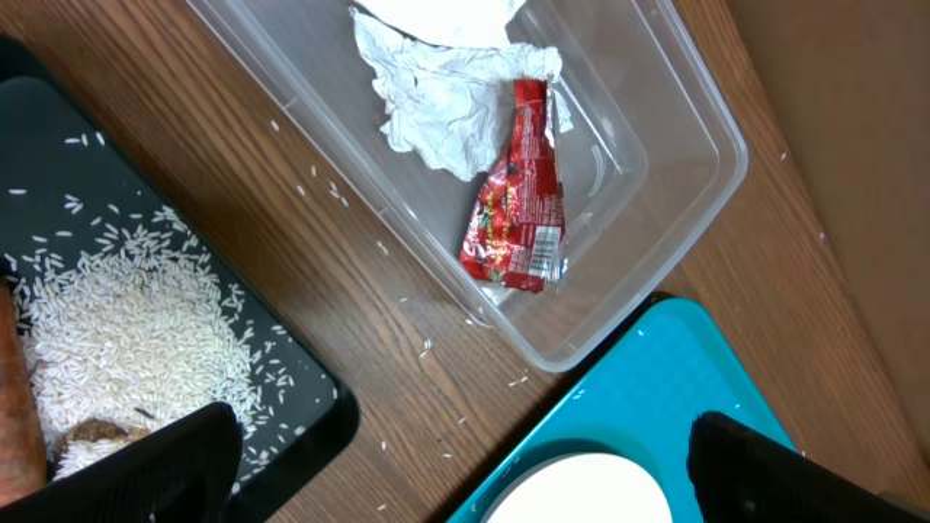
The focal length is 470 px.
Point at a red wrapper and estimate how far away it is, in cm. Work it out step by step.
Position in the image: (515, 237)
Opposite edges: (505, 284), (549, 111)
Apparent size = √((549 − 505)² + (284 − 111)²) = 179 px
Actual size ≈ 11.2 cm
Distance from the camera = focal length × actual size ÷ apparent size = 470 × 11.2 ÷ 179 = 29.4 cm
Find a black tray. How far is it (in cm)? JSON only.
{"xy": [53, 167], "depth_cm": 24.4}
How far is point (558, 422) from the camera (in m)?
0.367
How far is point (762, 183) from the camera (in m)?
0.428
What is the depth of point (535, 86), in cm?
28.4
